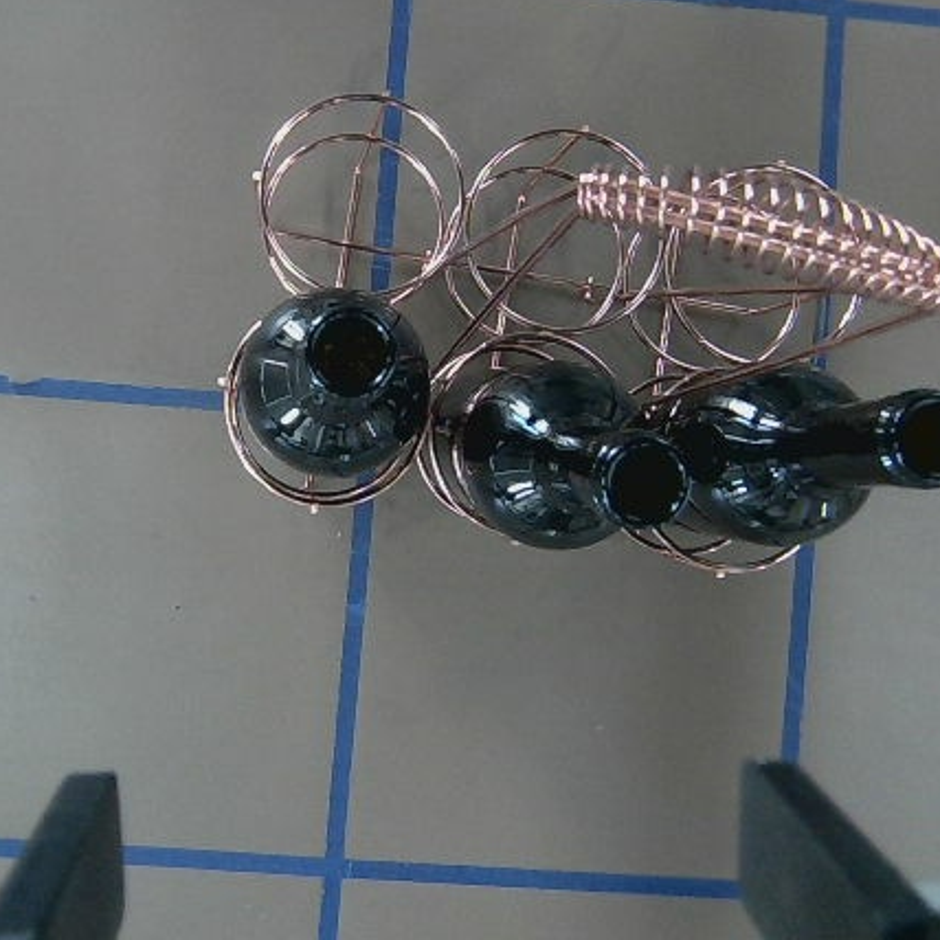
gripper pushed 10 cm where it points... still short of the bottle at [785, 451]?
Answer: yes
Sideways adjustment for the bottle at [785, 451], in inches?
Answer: 5.5 in to the right
